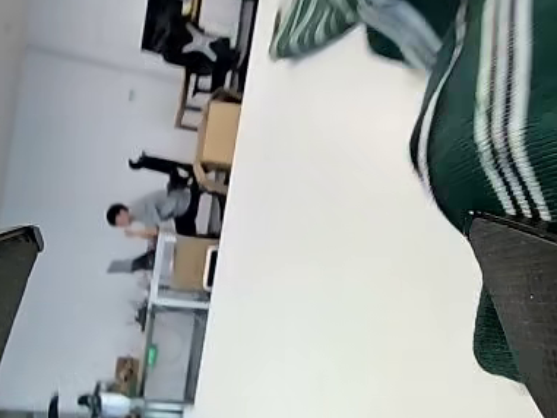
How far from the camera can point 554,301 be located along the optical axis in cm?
8.2

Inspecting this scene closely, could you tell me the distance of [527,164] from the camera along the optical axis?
0.102m

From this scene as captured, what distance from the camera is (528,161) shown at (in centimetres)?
10.2

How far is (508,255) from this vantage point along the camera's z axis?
9.2 centimetres

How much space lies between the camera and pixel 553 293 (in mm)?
82

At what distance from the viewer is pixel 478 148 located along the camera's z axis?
4.50 inches

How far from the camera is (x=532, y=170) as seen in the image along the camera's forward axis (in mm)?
101

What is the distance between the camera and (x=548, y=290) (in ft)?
0.273

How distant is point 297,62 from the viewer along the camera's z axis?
37.6 centimetres
